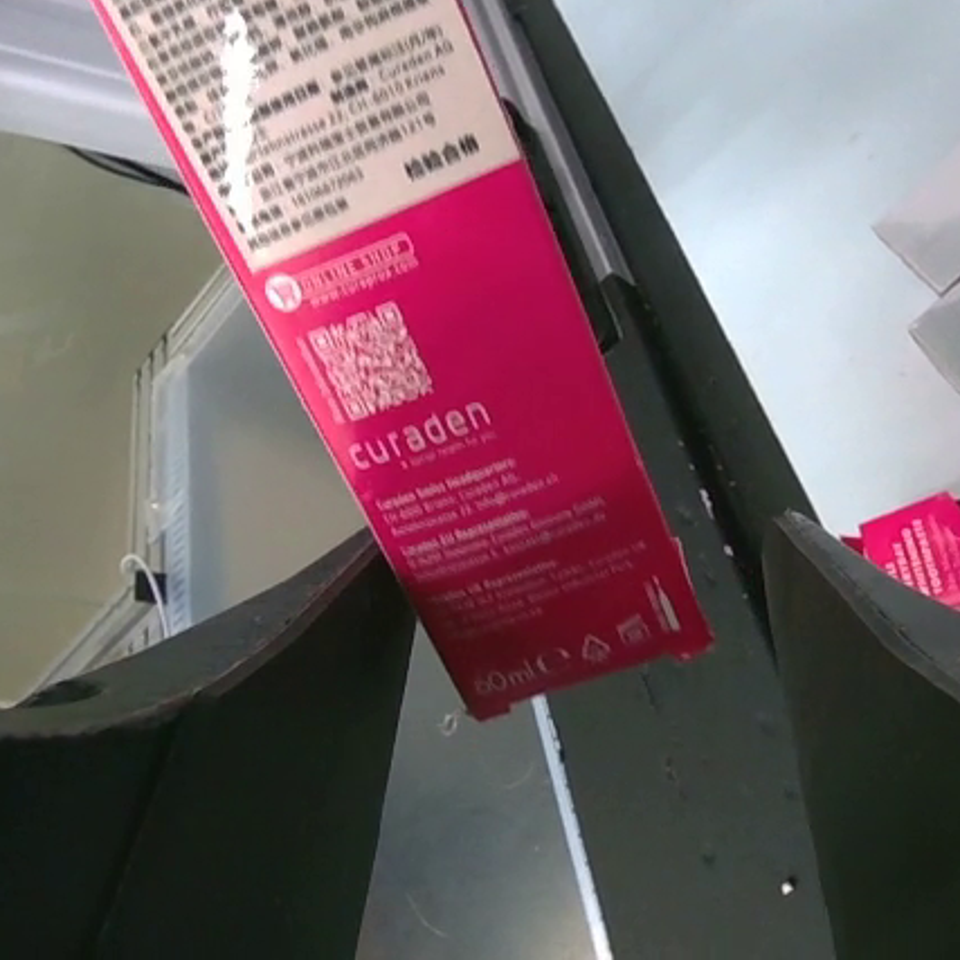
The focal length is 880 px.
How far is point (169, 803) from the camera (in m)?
0.062
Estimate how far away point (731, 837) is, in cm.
33.9
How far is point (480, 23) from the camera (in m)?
0.663
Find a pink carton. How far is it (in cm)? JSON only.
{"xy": [286, 25], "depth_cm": 9.0}
